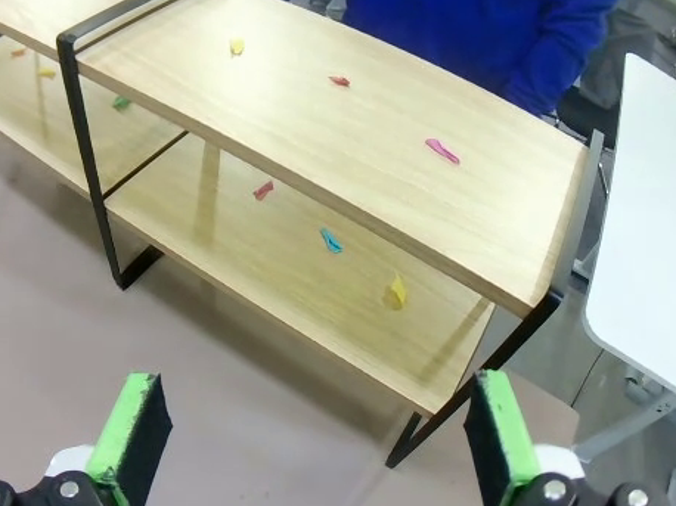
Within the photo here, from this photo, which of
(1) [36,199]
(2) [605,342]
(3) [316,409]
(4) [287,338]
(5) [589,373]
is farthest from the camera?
(5) [589,373]

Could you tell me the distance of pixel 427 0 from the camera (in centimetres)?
71.0

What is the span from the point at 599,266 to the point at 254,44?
27.40 inches

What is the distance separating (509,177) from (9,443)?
0.57 metres

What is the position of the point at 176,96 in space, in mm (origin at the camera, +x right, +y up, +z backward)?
(-117, 114, -363)

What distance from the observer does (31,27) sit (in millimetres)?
401

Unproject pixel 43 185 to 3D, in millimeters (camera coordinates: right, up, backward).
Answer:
(-444, 103, -714)

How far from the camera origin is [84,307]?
0.61 m

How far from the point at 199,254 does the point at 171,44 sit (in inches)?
7.89

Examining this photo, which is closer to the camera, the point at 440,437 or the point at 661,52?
the point at 440,437

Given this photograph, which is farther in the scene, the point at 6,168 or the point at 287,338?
the point at 6,168

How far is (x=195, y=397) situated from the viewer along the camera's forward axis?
1.887 ft

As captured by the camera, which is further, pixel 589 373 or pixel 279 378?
pixel 589 373

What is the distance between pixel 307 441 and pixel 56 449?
0.28 metres

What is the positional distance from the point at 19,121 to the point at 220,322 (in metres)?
0.36

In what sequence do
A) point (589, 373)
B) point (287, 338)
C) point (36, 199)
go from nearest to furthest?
point (287, 338) → point (36, 199) → point (589, 373)

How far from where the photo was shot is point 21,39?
1.309ft

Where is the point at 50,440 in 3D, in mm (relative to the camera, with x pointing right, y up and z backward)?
(-316, -212, -506)

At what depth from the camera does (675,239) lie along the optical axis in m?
0.93

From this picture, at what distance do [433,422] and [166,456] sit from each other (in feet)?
0.95

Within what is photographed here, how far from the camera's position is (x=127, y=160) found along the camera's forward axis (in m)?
0.56

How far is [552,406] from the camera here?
2.119ft

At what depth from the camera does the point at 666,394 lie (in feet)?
2.69
